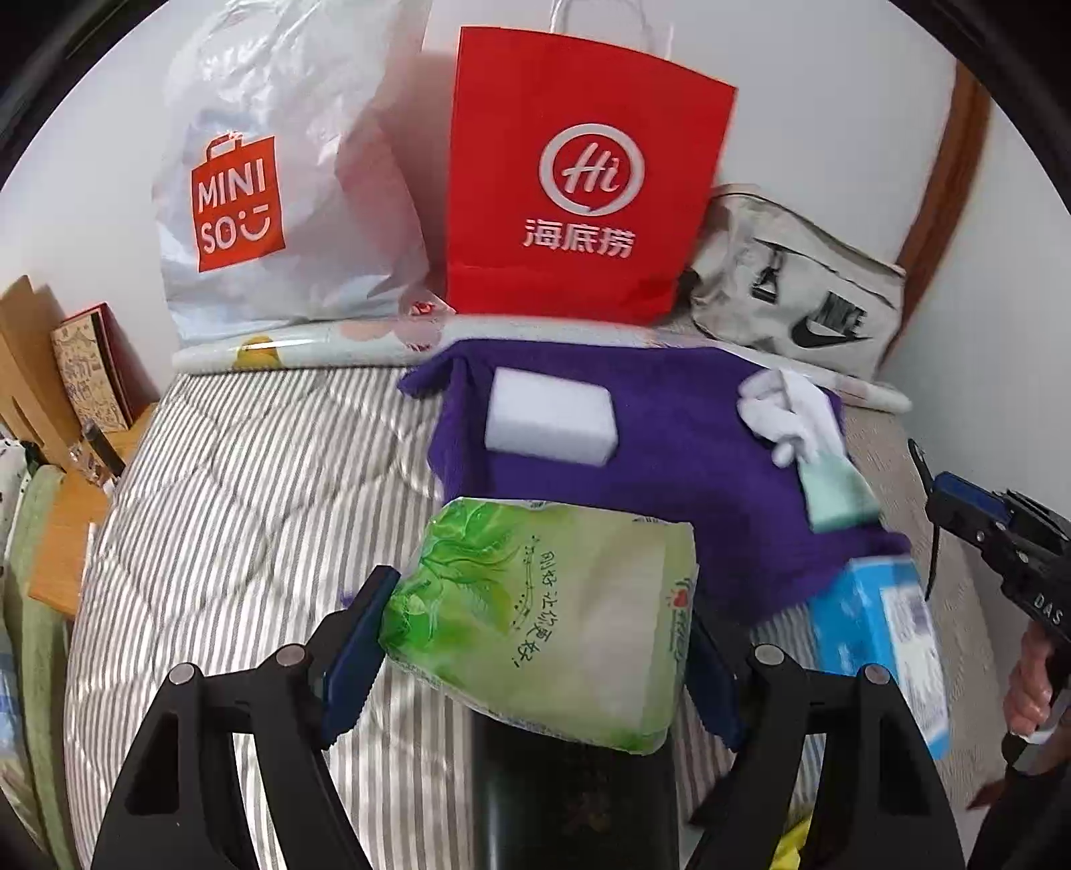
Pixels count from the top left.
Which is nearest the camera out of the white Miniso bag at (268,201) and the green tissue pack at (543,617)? The green tissue pack is closer to the camera.
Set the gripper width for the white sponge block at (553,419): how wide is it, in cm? About 6 cm.
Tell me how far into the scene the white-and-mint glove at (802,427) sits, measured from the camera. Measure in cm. I'd estimate 28 cm.
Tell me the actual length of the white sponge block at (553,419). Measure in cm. Roughly 8 cm.
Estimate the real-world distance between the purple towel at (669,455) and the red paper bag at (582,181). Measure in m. Approximately 0.23 m.
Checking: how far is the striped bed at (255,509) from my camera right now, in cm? The depth is 23 cm.
